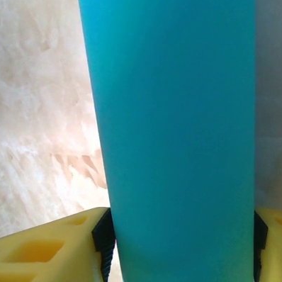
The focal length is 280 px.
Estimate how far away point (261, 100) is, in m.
0.087
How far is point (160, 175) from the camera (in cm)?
7.4
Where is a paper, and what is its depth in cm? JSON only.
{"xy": [179, 105], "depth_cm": 6.8}
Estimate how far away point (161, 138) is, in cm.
7.1
